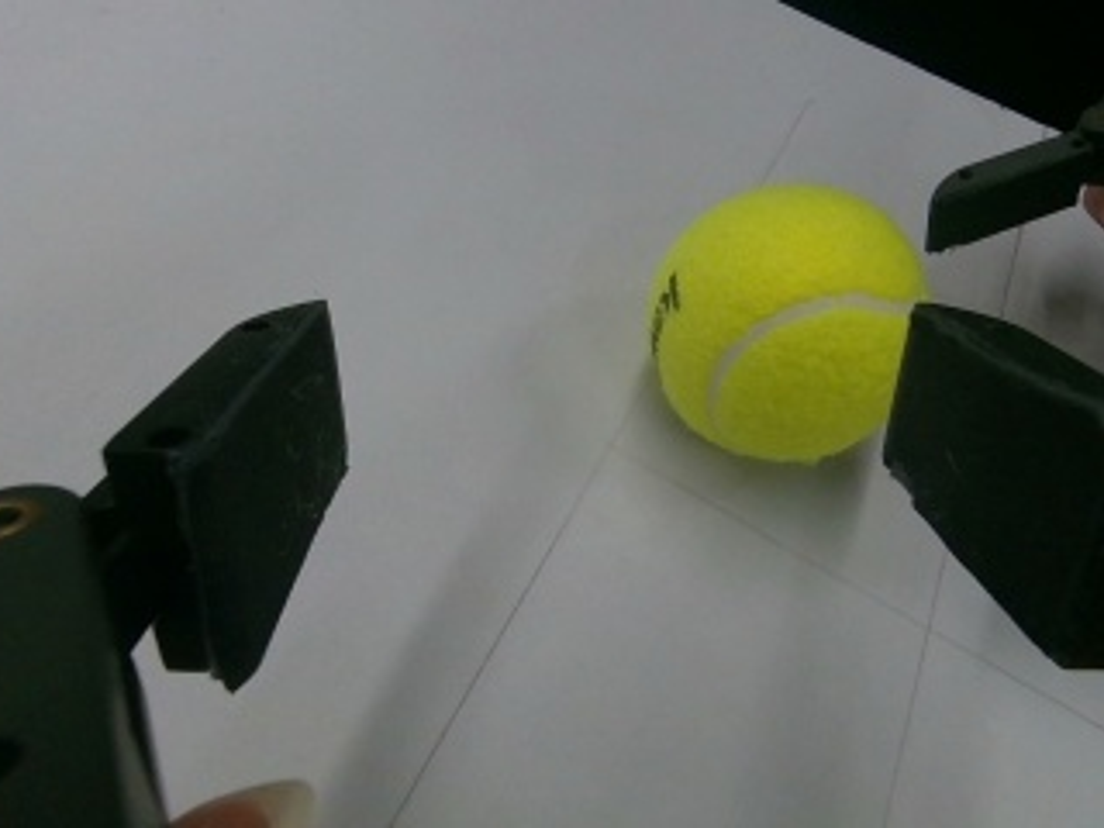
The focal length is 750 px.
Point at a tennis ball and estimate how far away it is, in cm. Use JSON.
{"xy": [791, 284], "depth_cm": 15.6}
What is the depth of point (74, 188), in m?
0.20
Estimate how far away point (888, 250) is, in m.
0.16
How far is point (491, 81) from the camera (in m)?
0.26
